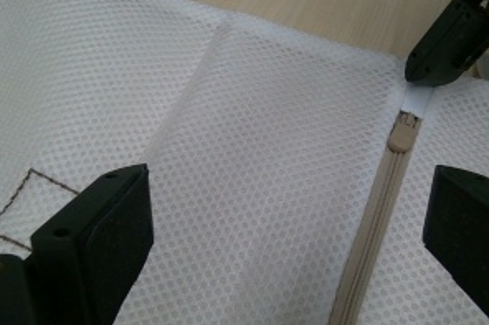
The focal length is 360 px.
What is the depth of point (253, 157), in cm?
17.6
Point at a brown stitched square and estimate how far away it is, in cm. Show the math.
Position in the image: (22, 205)
Opposite edges: (8, 241), (53, 180)
Size in the image = sqrt((53 - 8)**2 + (241 - 180)**2) = 76 px
True size ~ 3.3 cm
Distance from the camera = focal length * true size / size in the image = 360 * 3.3 / 76 = 15.6 cm
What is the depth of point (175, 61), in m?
0.199
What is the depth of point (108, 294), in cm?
7.5
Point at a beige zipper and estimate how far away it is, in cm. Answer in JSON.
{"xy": [377, 210], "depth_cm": 16.7}
